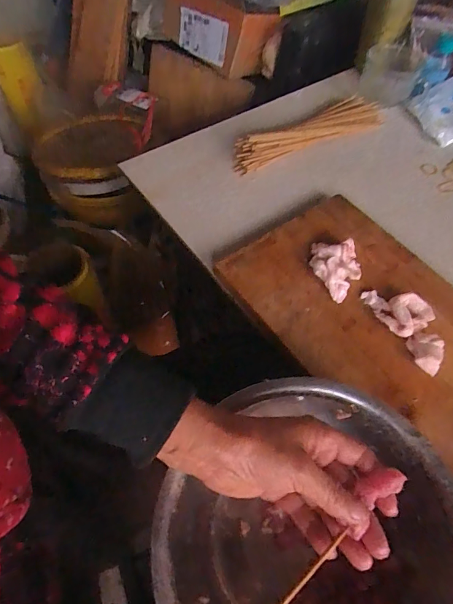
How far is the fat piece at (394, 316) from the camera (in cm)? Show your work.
Endpoints: (360, 296), (434, 319)
True span ≈ 8.4 cm
Span in the image = √((434 − 360)² + (319 − 296)²) = 77 px
Focal length ≈ 390 px
Distance = focal length × true span ÷ span in the image = 390 × 8.4 ÷ 77 = 42.5 cm
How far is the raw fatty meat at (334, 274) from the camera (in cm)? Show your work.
Endpoints: (337, 243), (337, 303)
True span ≈ 6.8 cm
Span in the image = 303 − 243 = 60 px
Distance = focal length × true span ÷ span in the image = 390 × 6.8 ÷ 60 = 44.2 cm
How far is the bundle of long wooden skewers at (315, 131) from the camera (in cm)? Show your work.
Endpoints: (233, 158), (379, 106)
True span ≈ 23.4 cm
Span in the image = √((379 − 233)² + (158 − 106)²) = 155 px
Distance = focal length × true span ÷ span in the image = 390 × 23.4 ÷ 155 = 58.9 cm
